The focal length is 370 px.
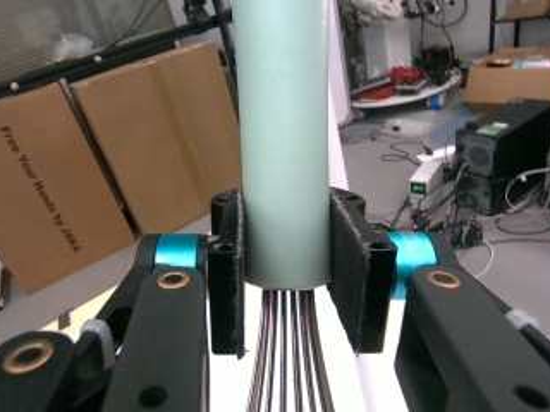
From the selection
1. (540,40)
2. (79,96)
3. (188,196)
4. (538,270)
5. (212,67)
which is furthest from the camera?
(540,40)

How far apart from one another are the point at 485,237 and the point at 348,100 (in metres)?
1.471

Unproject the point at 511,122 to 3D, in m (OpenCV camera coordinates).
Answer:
(0.903, -0.321, 1.501)

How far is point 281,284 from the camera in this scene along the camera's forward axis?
9.7cm

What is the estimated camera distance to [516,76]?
2124 mm

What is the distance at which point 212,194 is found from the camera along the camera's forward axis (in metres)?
2.208

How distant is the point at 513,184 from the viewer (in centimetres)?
154.9

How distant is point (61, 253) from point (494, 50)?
10.351 ft

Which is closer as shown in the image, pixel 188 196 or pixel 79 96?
pixel 79 96

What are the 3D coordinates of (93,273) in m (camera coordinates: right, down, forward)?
(-0.986, 0.369, 1.953)

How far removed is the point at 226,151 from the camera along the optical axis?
2177 mm

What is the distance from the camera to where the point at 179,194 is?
6.874 ft

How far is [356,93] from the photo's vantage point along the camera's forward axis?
281.4 centimetres

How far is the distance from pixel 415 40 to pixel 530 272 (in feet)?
7.667

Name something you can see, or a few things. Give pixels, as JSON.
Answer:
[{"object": "wires", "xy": [287, 352]}, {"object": "handle", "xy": [282, 138]}]

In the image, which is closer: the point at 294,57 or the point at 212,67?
the point at 294,57

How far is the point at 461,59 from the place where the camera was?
291.0 cm

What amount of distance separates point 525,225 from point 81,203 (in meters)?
2.021
